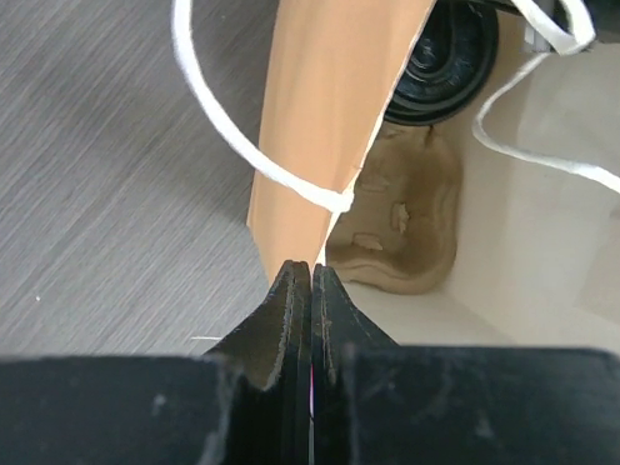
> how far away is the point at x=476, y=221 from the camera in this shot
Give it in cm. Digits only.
29.1
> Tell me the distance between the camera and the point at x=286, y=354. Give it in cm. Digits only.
8.0
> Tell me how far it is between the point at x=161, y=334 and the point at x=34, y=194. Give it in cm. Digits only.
13.7
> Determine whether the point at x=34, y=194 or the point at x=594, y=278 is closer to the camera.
point at x=594, y=278
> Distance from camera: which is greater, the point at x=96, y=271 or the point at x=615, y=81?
point at x=96, y=271
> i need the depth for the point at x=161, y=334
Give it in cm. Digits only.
38.4
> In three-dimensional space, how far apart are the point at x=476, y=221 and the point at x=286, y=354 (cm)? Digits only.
23.6
